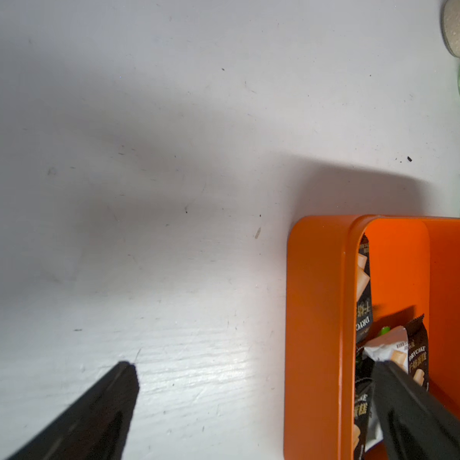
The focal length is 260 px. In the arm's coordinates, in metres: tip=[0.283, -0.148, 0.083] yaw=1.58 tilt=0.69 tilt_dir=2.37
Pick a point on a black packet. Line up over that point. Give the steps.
Black packet: at (364, 312)
Spot straight below the gripper: (197, 314)
Gap right in the image ≈ 0.110 m
Gap up in the image ≈ -0.007 m
Image right, in the arm's axes = (cos(yaw), sin(yaw)) = (cos(1.58), sin(1.58)) = (-0.009, 1.000)
Image up, in the arm's axes = (-sin(yaw), cos(yaw)) = (-1.000, -0.009)
Move = gap right × image right + gap up × image up = 0.110 × (-0.009, 1.000) + (-0.007) × (-1.000, -0.009) = (0.006, 0.110) m
Goal = tip + move = (0.283, -0.148) + (0.006, 0.110) = (0.289, -0.038) m
Length of the move = √(0.006² + 0.110²) = 0.110 m
Lined up before moving (within 0.02 m)? 0.110 ≥ 0.02, so no
